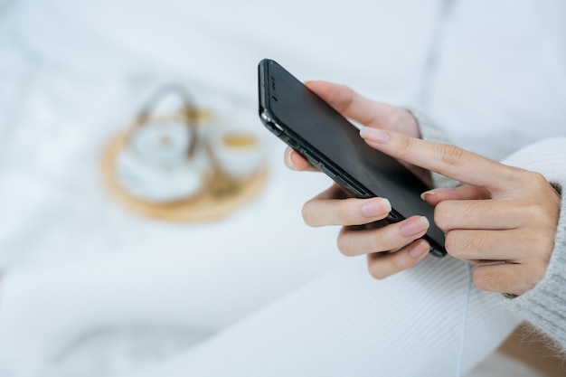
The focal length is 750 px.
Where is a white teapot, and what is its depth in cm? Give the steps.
Position in the image: (164, 154)
Edge pixels: (154, 202), (178, 86)
Size in the image = sqrt((178 - 154)^2 + (202 - 86)^2) = 118 px
Real size: about 18.9 cm
Depth = focal length * real size / size in the image = 750 * 18.9 / 118 = 120.1 cm
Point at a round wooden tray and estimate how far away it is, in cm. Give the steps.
Position in the image: (187, 208)
Edge pixels: (102, 179), (254, 197)
Size in the image = sqrt((254 - 102)^2 + (197 - 179)^2) = 153 px
Real size: about 24.8 cm
Depth = focal length * real size / size in the image = 750 * 24.8 / 153 = 121.6 cm
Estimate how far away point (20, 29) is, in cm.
139.0
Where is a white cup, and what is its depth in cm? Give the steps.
Position in the image: (239, 149)
Edge pixels: (224, 124), (252, 174)
Size in the image = sqrt((252 - 224)^2 + (174 - 124)^2) = 57 px
Real size: about 9.5 cm
Depth = focal length * real size / size in the image = 750 * 9.5 / 57 = 125.0 cm
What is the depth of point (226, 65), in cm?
136.1
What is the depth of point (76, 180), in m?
1.237
